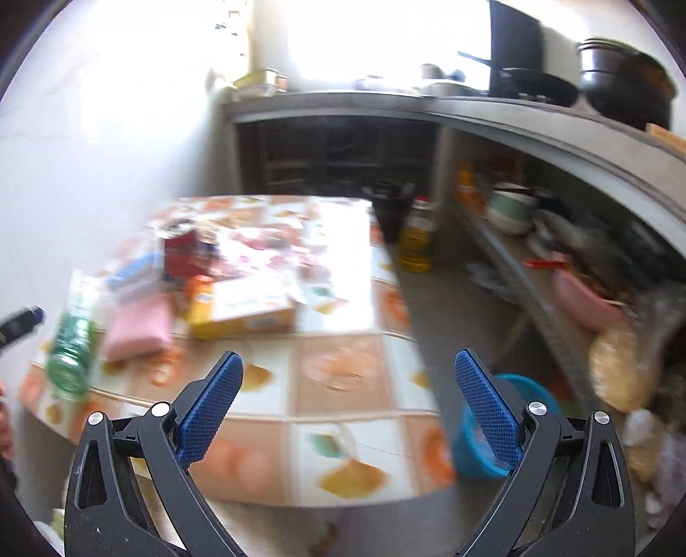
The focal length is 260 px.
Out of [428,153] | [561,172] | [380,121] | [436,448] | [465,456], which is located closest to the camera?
[436,448]

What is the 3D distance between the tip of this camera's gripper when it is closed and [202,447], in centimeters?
8.4

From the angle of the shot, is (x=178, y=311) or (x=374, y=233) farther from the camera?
(x=374, y=233)

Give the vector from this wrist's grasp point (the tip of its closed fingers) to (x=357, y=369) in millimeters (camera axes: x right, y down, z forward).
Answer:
(5, 50, 120)

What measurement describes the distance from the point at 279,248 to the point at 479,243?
0.652 meters

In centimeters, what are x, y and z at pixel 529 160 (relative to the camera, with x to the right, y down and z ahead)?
(76.3, -52.4, 85.5)

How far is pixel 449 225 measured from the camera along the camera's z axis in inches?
42.63

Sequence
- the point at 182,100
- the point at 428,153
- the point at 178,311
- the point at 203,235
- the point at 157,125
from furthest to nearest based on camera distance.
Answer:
the point at 428,153 > the point at 182,100 > the point at 157,125 > the point at 203,235 > the point at 178,311

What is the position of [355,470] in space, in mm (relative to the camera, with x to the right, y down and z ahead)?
(3, 149, 170)

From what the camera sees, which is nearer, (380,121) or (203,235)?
(203,235)

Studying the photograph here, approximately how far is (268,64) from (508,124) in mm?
1545

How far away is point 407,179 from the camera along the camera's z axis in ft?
4.756

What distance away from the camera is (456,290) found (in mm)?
1080

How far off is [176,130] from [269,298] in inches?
31.72

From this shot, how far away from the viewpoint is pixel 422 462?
0.178 m

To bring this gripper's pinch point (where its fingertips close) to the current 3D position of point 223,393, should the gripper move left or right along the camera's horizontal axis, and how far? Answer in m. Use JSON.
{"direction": "left", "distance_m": 0.050}

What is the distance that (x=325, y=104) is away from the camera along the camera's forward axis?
3.215 ft

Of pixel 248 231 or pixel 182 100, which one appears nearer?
pixel 248 231

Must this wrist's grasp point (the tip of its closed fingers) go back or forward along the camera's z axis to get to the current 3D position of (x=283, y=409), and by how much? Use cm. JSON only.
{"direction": "forward", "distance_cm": 8.1}

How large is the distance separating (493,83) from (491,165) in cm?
37.1

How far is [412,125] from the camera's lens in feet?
4.075

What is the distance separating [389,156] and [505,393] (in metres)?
1.512

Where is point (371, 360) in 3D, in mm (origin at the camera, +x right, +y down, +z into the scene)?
(20, 80, 258)

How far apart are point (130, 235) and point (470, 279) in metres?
1.311

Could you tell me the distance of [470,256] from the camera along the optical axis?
1.186 meters

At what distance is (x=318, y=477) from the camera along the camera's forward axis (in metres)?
0.165

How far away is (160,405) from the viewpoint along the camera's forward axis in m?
0.062
